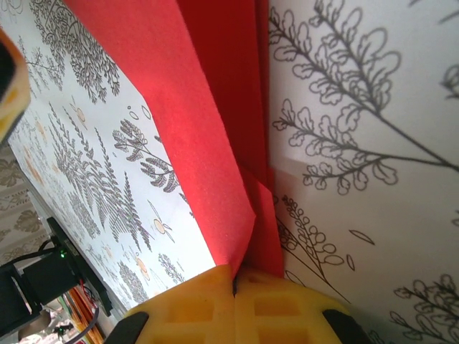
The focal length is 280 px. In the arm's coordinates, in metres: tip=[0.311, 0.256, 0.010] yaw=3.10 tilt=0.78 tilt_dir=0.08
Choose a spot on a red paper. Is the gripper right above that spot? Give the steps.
Red paper: at (196, 78)
Where the gripper would land: (240, 273)
Offset right in the picture ~ -0.009 m
Offset up in the picture ~ 0.064 m
Picture right, in the arm's axes = (cos(yaw), sin(yaw)) = (cos(3.10), sin(3.10)) = (-0.999, 0.042)
Picture up, in the arm's axes = (-sin(yaw), cos(yaw)) = (-0.042, -0.999)
Move = offset right * picture right + offset up * picture up = -0.009 * (-0.999, 0.042) + 0.064 * (-0.042, -0.999) = (0.006, -0.064) m
New position = tip + move = (0.311, 0.256) + (0.006, -0.064) = (0.317, 0.192) m
Length of the move = sqrt(0.006**2 + (-0.064)**2) = 0.064 m
Lined up (within 0.02 m)? 0.064 >= 0.02, so no
